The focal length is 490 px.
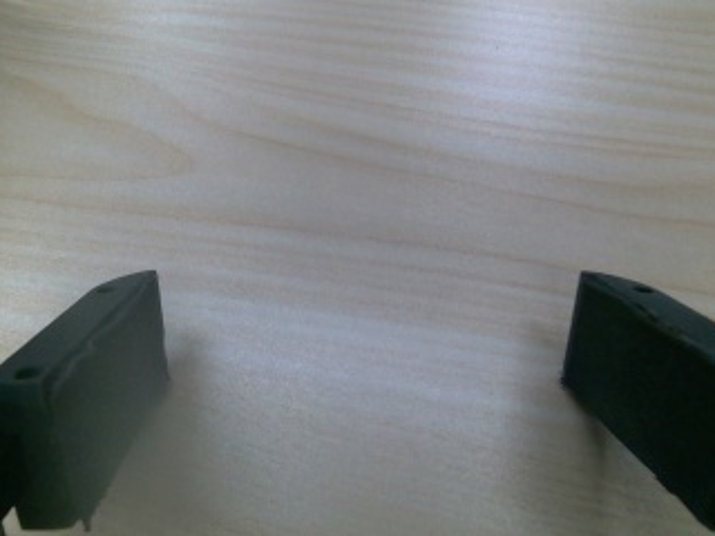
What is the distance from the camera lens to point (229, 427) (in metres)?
0.097

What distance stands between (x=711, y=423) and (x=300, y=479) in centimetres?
6.7

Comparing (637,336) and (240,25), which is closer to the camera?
(637,336)

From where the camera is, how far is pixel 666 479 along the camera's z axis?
0.240 ft

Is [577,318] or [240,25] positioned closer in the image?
[577,318]

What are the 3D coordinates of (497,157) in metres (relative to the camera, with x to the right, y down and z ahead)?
(0.037, -0.029, 0.132)

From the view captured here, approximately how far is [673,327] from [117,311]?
82 millimetres

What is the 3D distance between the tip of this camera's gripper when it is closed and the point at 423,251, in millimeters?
19

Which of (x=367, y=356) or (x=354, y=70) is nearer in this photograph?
(x=367, y=356)

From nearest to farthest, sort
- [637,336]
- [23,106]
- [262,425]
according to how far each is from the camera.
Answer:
[637,336] < [262,425] < [23,106]

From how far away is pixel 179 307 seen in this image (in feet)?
0.353

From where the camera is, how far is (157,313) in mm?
85

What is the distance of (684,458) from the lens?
0.230 feet

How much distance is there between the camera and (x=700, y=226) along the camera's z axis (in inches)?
4.97

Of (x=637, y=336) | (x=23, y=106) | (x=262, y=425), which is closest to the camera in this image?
(x=637, y=336)

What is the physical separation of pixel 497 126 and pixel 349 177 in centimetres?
4.5

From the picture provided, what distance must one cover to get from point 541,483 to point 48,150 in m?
0.143

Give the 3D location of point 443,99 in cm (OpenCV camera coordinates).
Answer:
(2.4, -4.8, 14.1)

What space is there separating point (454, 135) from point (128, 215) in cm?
8.9

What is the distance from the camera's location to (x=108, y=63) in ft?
0.462

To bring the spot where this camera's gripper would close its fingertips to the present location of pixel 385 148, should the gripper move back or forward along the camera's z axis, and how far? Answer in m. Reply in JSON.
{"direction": "forward", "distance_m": 0.019}

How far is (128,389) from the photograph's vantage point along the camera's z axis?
0.243ft

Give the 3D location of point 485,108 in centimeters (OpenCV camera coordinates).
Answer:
(3.6, -4.5, 14.0)

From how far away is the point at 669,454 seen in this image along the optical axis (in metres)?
0.073

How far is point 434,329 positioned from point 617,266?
48 millimetres

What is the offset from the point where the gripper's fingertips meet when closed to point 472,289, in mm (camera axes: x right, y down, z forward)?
(26, -2, 2)

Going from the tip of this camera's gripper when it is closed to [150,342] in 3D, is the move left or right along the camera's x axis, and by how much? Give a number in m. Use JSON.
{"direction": "left", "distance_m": 0.037}
